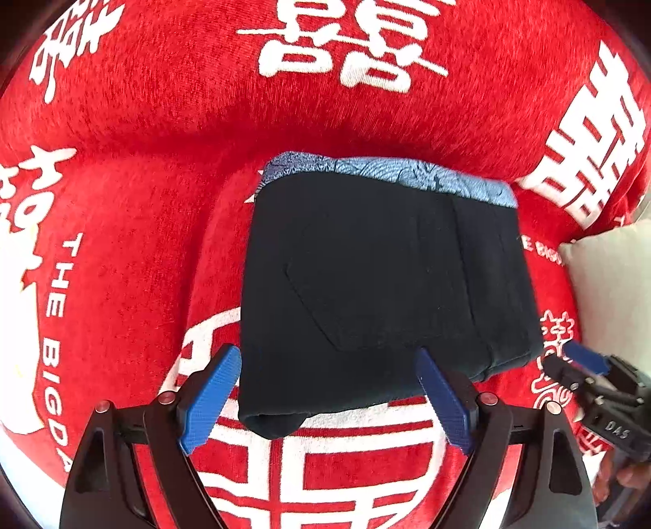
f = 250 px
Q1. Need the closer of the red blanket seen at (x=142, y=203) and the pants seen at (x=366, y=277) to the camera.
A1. the pants

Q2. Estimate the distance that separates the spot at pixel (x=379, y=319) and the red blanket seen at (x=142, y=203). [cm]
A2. roughly 26.2 cm

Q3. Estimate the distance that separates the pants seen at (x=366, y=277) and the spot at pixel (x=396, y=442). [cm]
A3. roughly 15.3 cm

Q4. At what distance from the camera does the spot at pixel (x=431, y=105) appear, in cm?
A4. roughly 17.9 cm

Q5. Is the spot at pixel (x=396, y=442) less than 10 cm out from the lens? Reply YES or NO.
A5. NO

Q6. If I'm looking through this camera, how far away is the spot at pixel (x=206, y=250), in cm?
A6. roughly 23.6 cm

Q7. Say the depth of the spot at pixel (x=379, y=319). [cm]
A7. roughly 14.3 cm

